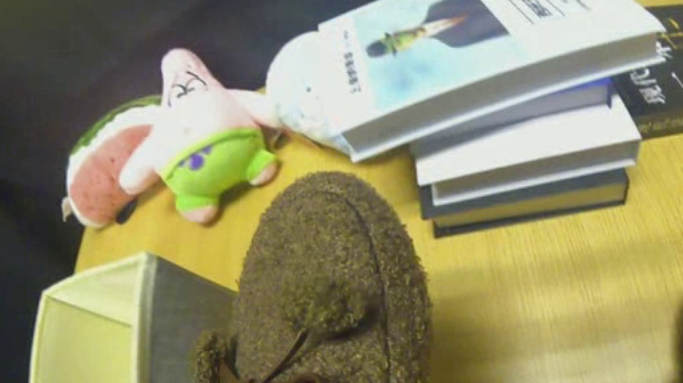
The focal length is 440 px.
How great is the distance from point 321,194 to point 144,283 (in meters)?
0.175

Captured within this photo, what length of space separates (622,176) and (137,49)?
26.72 inches

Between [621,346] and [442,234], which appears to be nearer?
[621,346]

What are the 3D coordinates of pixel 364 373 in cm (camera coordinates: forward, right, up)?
(10.9, 0.5, -5.6)

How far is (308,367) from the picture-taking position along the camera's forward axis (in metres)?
0.115

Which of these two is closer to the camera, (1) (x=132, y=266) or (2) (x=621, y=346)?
(2) (x=621, y=346)

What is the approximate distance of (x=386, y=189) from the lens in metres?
0.428

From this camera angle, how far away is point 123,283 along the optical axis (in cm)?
32.2

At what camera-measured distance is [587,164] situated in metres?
0.285

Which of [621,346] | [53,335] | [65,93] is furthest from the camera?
[65,93]

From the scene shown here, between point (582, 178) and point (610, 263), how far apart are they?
0.255 feet

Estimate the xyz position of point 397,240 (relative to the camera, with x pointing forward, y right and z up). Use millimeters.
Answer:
(139, 18, -18)

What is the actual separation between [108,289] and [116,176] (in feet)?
1.017

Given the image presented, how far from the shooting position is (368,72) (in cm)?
31.1

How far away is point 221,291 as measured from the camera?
1.060 ft

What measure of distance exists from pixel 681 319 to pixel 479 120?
0.223 metres

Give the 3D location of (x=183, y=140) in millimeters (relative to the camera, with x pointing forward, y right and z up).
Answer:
(467, -178, 69)

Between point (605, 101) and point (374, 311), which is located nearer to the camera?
point (374, 311)

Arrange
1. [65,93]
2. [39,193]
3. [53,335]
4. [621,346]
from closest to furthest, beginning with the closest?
[621,346], [53,335], [65,93], [39,193]

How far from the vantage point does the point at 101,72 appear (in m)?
0.642

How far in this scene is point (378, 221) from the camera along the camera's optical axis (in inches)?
5.64

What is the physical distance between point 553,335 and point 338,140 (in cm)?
27.5

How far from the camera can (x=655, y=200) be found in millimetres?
286
